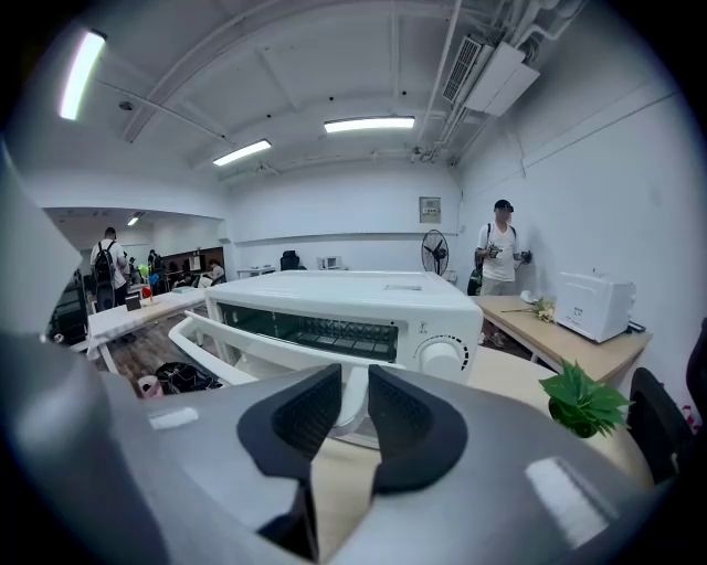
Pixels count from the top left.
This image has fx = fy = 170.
distant one of point [224, 221], point [262, 156]: Point [224, 221].
further back: point [461, 167] or point [263, 262]: Point [263, 262].
farther-by point [244, 264] vs point [312, 219]: 0.6m.
3D dist point [224, 221] to point [461, 167]: 5.9m.
point [329, 337] camera range: 0.5m.
